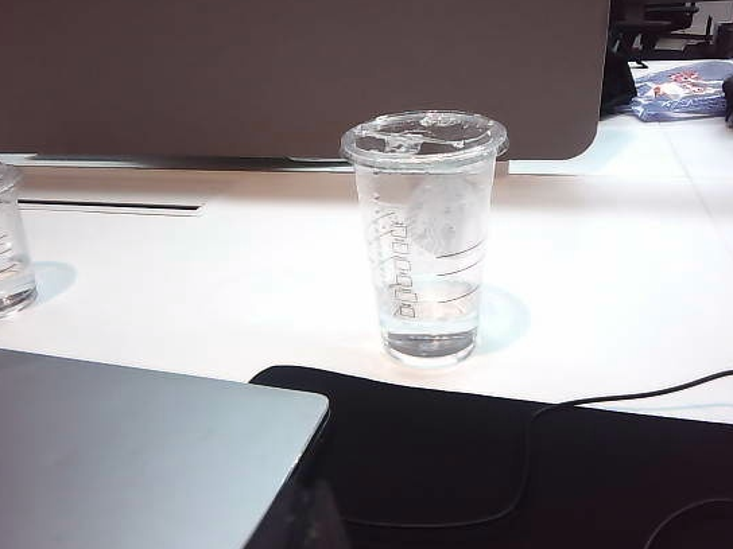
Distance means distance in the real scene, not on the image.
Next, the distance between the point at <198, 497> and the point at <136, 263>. About 34.1cm, straight-line.
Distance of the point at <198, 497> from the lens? Roughly 28.1cm from the viewpoint.
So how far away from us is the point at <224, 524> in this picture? That's 26.7cm.
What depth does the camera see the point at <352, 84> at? 70.0cm.
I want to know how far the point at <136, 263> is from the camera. 57.2cm or so.
